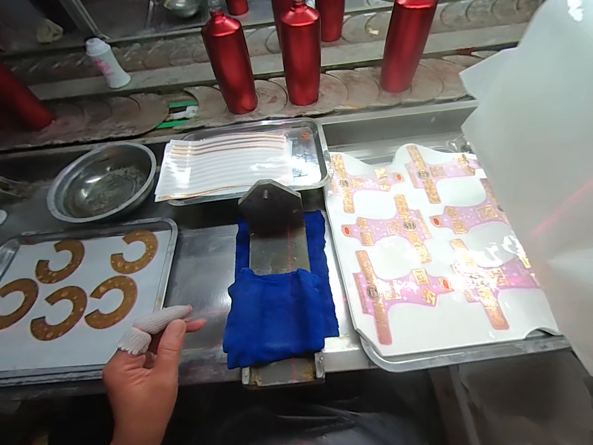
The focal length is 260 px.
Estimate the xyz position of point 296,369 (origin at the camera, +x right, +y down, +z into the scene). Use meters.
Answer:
(0.000, 0.191, 0.336)

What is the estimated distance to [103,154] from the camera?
585 millimetres

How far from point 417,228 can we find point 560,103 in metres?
0.229

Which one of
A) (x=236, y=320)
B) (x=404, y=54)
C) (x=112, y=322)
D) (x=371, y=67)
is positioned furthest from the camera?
(x=371, y=67)

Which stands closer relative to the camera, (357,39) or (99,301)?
(99,301)

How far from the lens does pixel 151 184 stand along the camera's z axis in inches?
19.92

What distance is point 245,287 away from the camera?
14.71 inches

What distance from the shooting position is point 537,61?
27.6 cm

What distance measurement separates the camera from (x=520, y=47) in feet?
0.936

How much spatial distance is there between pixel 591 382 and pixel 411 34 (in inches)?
48.26

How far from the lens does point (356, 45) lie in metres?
0.715

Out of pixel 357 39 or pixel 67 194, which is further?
pixel 357 39

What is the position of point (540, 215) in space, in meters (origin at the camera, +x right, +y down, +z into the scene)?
(0.279, -0.008, 0.295)

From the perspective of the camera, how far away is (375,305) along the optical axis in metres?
0.372

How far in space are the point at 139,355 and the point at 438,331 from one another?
36.2cm

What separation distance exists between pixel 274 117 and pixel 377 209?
12.81 inches

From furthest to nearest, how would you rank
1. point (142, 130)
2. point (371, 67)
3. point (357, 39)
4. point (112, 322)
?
point (357, 39), point (371, 67), point (142, 130), point (112, 322)

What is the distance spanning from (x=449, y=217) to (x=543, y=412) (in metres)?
0.666

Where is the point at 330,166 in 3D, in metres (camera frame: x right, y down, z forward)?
(0.061, -0.102, 0.469)

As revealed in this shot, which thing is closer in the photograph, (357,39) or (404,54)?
(404,54)

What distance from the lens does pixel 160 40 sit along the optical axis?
2.851ft

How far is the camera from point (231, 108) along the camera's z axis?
63.4 cm

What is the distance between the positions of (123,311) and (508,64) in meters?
0.632
